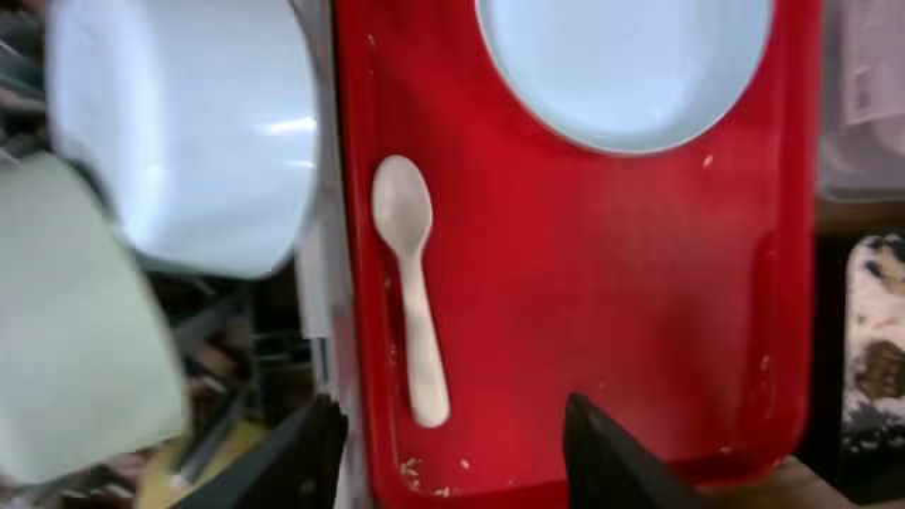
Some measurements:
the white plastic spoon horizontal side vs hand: left
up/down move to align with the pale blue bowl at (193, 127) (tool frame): 48 millimetres up
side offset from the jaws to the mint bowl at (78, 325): 113 millimetres to the left
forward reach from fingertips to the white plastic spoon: 150 millimetres
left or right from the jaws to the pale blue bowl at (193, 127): left
